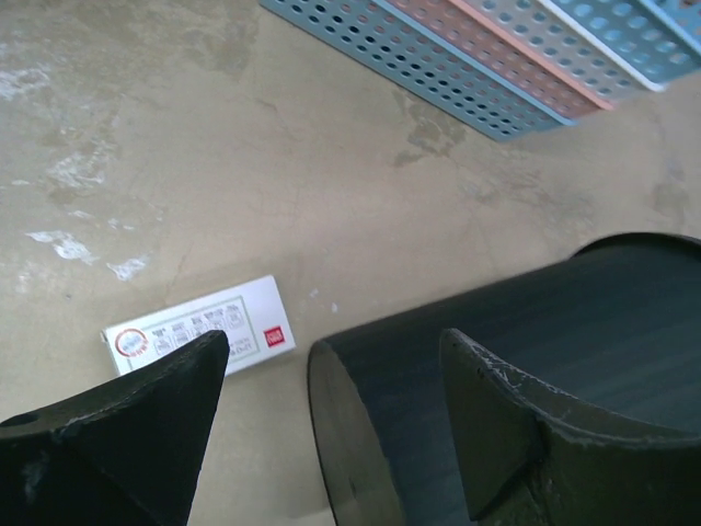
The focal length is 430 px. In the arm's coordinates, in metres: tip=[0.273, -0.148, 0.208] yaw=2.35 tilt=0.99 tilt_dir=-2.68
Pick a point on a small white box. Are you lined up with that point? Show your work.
Small white box: at (246, 311)
Going straight down, the gripper lands at: (242, 320)
Error right in the image ≈ 0.003 m
Error up in the image ≈ 0.006 m
Image right, in the arm's axes = (cos(yaw), sin(yaw)) = (cos(2.35), sin(2.35)) = (-0.703, 0.711)
Image up, in the arm's axes = (-sin(yaw), cos(yaw)) = (-0.711, -0.703)
Move = error right · image right + error up · image up = 0.003 · (-0.703, 0.711) + 0.006 · (-0.711, -0.703) = (-0.006, -0.002) m
Goal = tip + move = (0.273, -0.148) + (-0.006, -0.002) = (0.267, -0.150) m
Distance to move = √((-0.006)² + (-0.002)²) = 0.006 m
Lined up (within 0.02 m)? 0.006 < 0.02, so yes
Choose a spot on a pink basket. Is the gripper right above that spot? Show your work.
Pink basket: at (454, 21)
Going straight down, the gripper lands at: (242, 320)
Error right in the image ≈ 0.126 m
Error up in the image ≈ 0.209 m
Image right, in the arm's axes = (cos(yaw), sin(yaw)) = (cos(2.35), sin(2.35)) = (-0.703, 0.711)
Image up, in the arm's axes = (-sin(yaw), cos(yaw)) = (-0.711, -0.703)
Move = error right · image right + error up · image up = 0.126 · (-0.703, 0.711) + 0.209 · (-0.711, -0.703) = (-0.237, -0.057) m
Goal = tip + move = (0.273, -0.148) + (-0.237, -0.057) = (0.036, -0.205) m
Distance to move = √((-0.237)² + (-0.057)²) = 0.244 m
Lined up (within 0.02 m)? 0.244 ≥ 0.02, so no
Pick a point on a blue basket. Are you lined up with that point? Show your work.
Blue basket: at (364, 30)
Going straight down, the gripper lands at: (242, 320)
Error right in the image ≈ 0.084 m
Error up in the image ≈ 0.223 m
Image right, in the arm's axes = (cos(yaw), sin(yaw)) = (cos(2.35), sin(2.35)) = (-0.703, 0.711)
Image up, in the arm's axes = (-sin(yaw), cos(yaw)) = (-0.711, -0.703)
Move = error right · image right + error up · image up = 0.084 · (-0.703, 0.711) + 0.223 · (-0.711, -0.703) = (-0.218, -0.097) m
Goal = tip + move = (0.273, -0.148) + (-0.218, -0.097) = (0.055, -0.245) m
Distance to move = √((-0.218)² + (-0.097)²) = 0.239 m
Lined up (within 0.02 m)? 0.239 ≥ 0.02, so no
